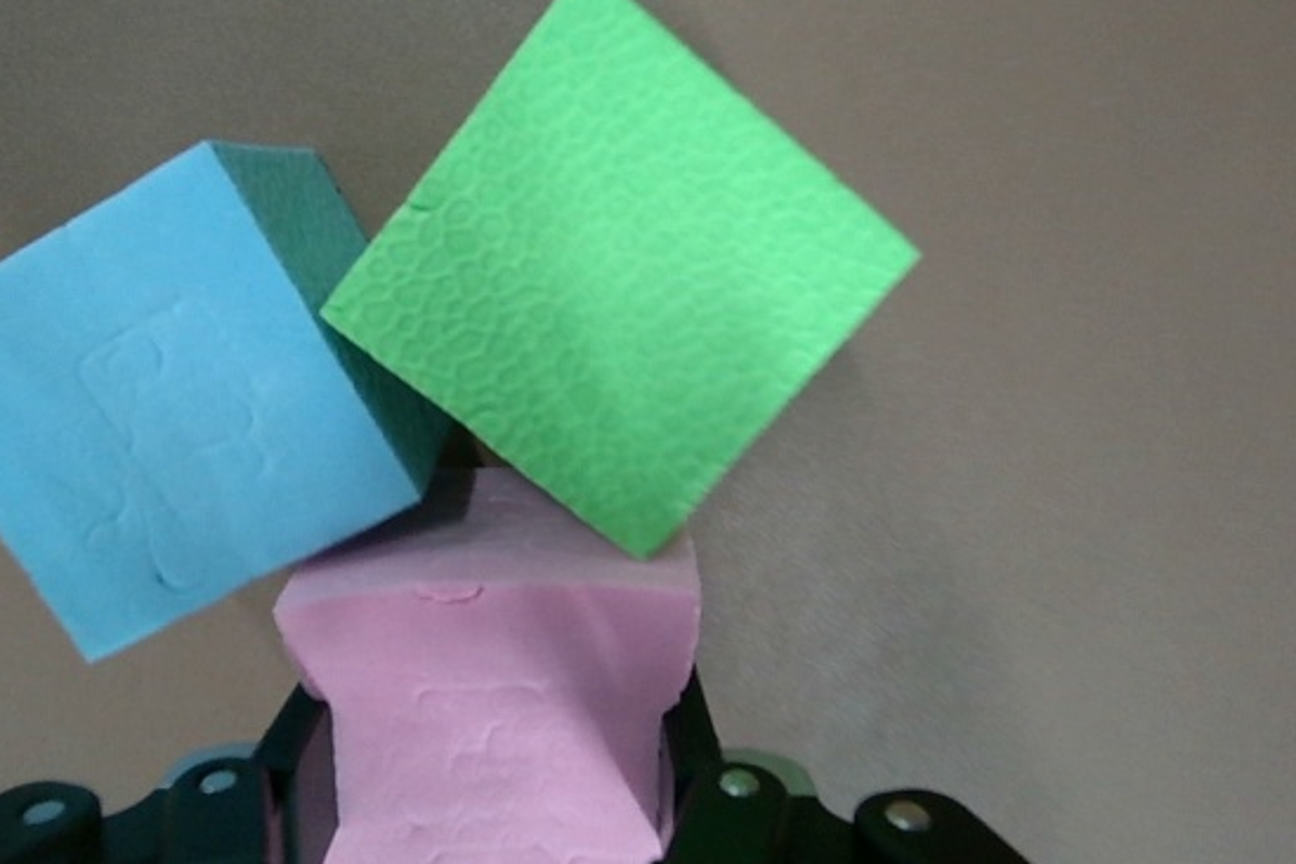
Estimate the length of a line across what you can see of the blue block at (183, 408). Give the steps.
Real size ~ 5.8 cm
Opposite edges: (73, 220), (278, 568)
Size in pixels = sqrt((278 - 73)**2 + (568 - 220)**2) = 404 px
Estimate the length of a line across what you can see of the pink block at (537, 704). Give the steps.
Real size ~ 5.1 cm
Opposite edges: (331, 704), (671, 704)
Size in pixels = 671 - 331 = 340 px
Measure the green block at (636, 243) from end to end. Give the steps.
Real size ~ 5.9 cm
Opposite edges: (473, 431), (755, 107)
Size in pixels = sqrt((755 - 473)**2 + (431 - 107)**2) = 430 px
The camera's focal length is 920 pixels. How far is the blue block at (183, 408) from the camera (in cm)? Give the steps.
Depth = focal length * real size / size in pixels = 920 * 5.8 / 404 = 13.2 cm
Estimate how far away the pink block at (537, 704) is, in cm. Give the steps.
Depth = focal length * real size / size in pixels = 920 * 5.1 / 340 = 13.8 cm
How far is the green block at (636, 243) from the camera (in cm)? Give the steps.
Depth = focal length * real size / size in pixels = 920 * 5.9 / 430 = 12.6 cm
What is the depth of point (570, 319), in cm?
12.8
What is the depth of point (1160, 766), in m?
0.214
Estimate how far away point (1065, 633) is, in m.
0.206
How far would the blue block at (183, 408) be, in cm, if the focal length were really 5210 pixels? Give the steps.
Depth = focal length * real size / size in pixels = 5210 * 5.8 / 404 = 74.8 cm
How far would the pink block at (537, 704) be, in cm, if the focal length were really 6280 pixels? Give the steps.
Depth = focal length * real size / size in pixels = 6280 * 5.1 / 340 = 94.2 cm
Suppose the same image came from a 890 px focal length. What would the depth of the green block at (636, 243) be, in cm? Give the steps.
Depth = focal length * real size / size in pixels = 890 * 5.9 / 430 = 12.2 cm
